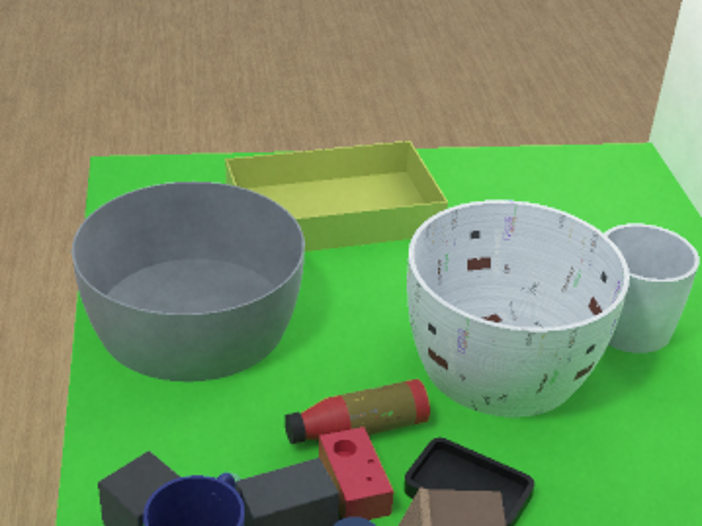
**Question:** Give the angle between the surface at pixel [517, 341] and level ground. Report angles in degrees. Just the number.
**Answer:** 89

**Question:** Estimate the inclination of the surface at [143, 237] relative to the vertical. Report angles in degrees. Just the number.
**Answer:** 11

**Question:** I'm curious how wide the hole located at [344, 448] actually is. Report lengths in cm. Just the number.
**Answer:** 2.3

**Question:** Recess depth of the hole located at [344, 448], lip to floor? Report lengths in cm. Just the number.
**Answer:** 1.6

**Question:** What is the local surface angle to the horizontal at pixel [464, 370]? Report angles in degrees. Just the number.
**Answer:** 79

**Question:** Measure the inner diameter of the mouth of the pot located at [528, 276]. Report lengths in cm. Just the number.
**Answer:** 21.6

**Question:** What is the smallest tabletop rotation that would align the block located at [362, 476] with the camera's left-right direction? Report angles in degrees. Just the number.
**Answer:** 72

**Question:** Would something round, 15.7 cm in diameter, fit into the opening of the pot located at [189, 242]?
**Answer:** yes

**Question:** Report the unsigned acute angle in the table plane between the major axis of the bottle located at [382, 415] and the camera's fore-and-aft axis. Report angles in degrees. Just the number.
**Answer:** 68

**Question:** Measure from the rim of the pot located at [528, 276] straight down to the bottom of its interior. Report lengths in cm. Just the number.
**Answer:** 13.3

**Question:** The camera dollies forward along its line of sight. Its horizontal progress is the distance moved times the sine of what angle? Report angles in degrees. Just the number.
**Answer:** 54

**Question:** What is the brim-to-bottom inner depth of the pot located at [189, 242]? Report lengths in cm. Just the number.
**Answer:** 9.8

